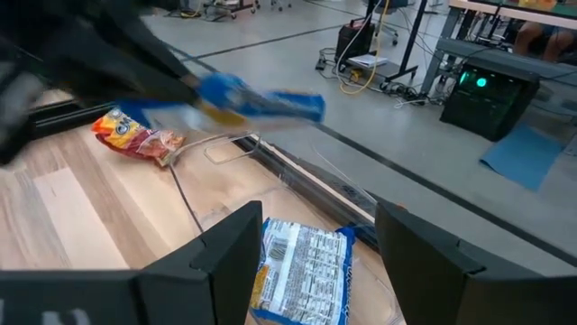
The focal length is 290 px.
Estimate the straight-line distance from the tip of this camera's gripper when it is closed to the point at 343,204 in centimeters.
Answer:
28.8

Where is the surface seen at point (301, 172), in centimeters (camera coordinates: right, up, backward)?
(1.2, -1.3, -43.2)

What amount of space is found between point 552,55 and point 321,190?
289.2cm

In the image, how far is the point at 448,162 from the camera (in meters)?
1.986

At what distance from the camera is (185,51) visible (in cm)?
308.1

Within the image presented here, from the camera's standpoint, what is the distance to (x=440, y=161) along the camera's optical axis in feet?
6.491

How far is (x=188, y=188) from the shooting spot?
1.356ft

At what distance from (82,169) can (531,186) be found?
2.293 metres

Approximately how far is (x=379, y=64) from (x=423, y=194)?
1.673 m

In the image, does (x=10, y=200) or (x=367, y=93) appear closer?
(x=10, y=200)

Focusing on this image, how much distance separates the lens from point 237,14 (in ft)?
14.771

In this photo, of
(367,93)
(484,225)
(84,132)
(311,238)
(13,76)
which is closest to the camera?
(13,76)

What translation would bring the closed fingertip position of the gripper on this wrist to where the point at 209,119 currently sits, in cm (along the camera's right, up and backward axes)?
(-6.6, 4.8, -8.6)

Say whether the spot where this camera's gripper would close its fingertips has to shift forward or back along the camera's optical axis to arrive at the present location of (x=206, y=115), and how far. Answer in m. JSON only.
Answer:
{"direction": "forward", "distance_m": 0.084}

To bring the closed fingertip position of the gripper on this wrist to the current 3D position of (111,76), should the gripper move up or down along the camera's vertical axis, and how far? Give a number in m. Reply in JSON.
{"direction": "up", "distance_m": 0.070}

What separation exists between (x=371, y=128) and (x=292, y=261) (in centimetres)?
210.1

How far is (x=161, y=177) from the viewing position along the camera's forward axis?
0.426 m

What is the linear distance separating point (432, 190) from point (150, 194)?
5.518 ft

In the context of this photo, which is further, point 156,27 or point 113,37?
point 156,27

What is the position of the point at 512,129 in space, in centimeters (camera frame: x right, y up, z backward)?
(180.1, 28.4, -240.0)

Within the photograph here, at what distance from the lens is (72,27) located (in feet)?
0.523

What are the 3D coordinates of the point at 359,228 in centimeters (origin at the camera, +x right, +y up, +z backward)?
(8.2, -8.0, -36.6)

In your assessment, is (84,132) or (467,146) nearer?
(84,132)

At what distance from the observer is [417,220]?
0.088 metres

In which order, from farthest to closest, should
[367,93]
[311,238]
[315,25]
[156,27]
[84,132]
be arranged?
[315,25] → [156,27] → [367,93] → [84,132] → [311,238]

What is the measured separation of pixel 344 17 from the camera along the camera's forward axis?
15.942ft

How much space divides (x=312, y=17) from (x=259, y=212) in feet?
17.103
